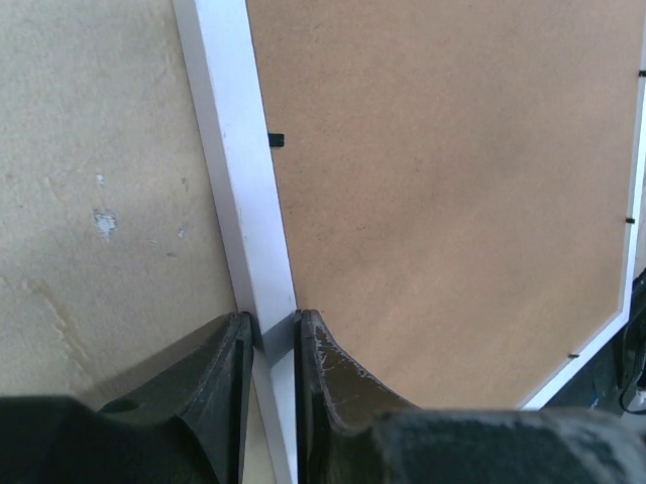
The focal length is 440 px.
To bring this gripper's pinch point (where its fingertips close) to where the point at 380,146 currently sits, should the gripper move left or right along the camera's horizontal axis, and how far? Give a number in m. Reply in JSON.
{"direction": "right", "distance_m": 0.038}

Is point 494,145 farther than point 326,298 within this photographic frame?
Yes

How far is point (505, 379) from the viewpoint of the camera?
0.885 ft

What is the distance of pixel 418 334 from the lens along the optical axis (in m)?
0.21

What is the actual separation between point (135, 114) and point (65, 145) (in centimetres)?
2.0

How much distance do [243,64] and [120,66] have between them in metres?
0.03

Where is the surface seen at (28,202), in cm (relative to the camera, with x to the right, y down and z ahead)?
(-7.4, -1.0, 10.5)

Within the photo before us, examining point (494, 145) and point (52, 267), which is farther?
point (494, 145)

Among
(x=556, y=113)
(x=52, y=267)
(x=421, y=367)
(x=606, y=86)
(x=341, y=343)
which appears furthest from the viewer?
(x=606, y=86)

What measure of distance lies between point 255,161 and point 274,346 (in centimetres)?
6.4

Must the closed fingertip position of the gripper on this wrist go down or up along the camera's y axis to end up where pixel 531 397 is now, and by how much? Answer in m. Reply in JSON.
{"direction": "down", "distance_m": 0.078}

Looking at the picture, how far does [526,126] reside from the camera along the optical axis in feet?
0.76

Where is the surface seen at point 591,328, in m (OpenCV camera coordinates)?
(0.205, 0.066, 0.340)

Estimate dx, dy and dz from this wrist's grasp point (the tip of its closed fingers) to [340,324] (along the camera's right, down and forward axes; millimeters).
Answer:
(23, 6, 26)

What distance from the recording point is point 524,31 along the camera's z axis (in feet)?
0.70

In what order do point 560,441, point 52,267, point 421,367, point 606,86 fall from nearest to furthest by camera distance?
1. point 560,441
2. point 52,267
3. point 421,367
4. point 606,86

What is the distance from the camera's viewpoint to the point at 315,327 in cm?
12.6

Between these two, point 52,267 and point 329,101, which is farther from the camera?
point 329,101

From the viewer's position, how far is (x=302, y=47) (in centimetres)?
13.7

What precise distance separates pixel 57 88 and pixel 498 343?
245 millimetres

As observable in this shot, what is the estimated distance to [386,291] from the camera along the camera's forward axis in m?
0.19

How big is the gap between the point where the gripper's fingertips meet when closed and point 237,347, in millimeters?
42

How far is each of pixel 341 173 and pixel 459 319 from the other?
112 millimetres

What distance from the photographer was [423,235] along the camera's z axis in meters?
0.19

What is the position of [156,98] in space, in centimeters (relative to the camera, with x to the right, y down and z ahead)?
(-4.7, -4.1, 12.1)

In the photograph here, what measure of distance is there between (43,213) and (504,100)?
0.662ft

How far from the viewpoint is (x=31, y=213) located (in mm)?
105
